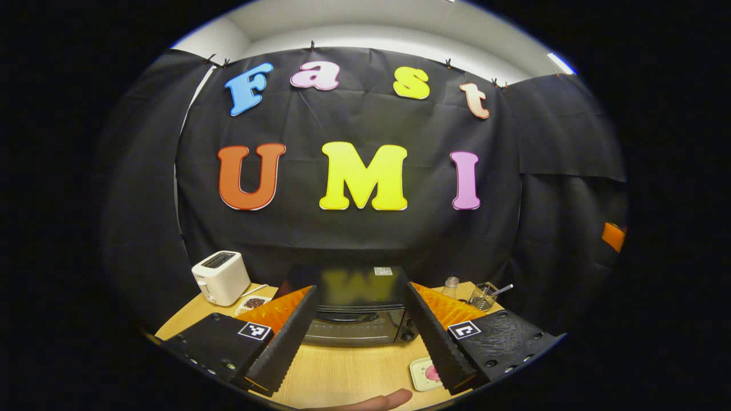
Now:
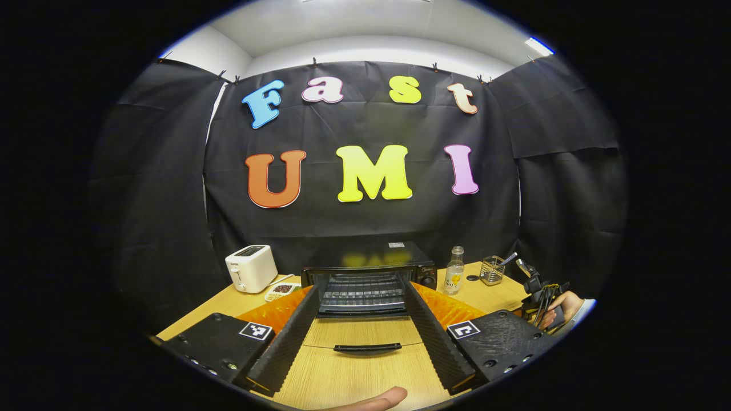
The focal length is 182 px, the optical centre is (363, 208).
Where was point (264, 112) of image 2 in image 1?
[245, 98]
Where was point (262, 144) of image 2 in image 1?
[238, 134]
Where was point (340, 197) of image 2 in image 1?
[322, 203]
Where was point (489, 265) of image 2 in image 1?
[481, 291]
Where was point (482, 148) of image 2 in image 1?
[489, 159]
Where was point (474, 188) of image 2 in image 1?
[475, 204]
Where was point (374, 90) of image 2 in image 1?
[376, 80]
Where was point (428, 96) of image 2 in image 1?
[436, 93]
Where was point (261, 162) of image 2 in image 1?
[234, 155]
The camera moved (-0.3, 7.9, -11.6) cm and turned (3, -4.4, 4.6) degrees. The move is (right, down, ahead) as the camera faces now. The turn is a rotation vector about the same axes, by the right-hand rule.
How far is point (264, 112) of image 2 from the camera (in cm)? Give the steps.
In image 1: (245, 98)
Lens distortion: too large to triangulate
Estimated depth ≈ 71.9 cm
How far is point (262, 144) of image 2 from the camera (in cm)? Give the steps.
In image 1: (238, 134)
Lens distortion: too large to triangulate
Estimated depth ≈ 74.0 cm
